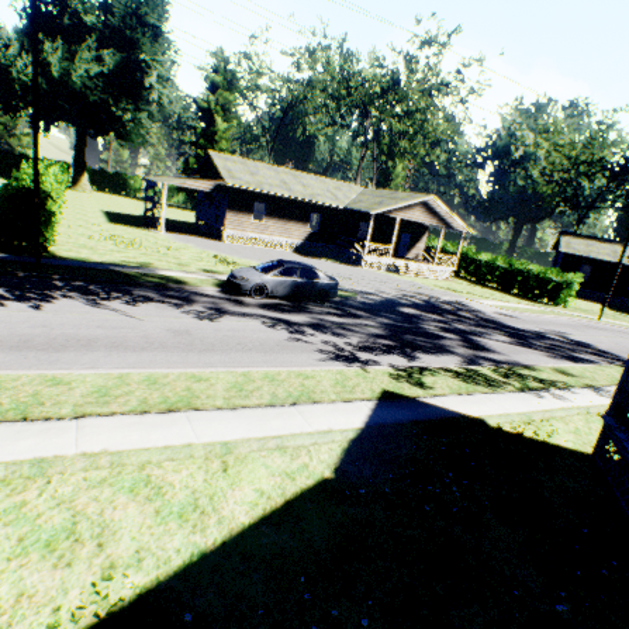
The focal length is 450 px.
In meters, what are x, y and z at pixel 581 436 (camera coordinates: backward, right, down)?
(-10.79, 6.79, 3.11)

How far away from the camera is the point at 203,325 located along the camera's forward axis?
14.5 m

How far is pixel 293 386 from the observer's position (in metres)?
10.7

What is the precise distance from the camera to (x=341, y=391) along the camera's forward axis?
10.8m

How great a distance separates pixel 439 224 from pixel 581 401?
28291 mm

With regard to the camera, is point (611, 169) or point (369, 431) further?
point (611, 169)

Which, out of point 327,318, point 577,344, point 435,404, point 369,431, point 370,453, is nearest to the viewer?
point 370,453

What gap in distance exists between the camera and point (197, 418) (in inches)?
333

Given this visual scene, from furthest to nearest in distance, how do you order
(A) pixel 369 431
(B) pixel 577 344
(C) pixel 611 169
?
(C) pixel 611 169
(B) pixel 577 344
(A) pixel 369 431

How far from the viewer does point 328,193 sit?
4076 cm

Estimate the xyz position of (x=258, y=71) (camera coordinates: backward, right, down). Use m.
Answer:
(-79.87, -9.11, -40.37)

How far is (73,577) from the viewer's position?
4.82 meters

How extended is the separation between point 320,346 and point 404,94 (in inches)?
2089

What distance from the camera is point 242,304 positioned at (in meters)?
18.1

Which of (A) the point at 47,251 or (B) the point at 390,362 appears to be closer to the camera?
(B) the point at 390,362

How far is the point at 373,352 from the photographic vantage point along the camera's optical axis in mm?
14860

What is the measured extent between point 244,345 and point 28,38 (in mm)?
60588

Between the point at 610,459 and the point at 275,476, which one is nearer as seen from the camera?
the point at 275,476

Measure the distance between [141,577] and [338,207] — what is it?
37.6 metres

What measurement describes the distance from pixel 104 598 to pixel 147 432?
10.8 ft

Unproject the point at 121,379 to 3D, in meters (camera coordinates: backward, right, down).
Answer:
(-9.55, -3.98, 1.38)

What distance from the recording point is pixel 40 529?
5.42m

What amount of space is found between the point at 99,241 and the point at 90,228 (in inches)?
203
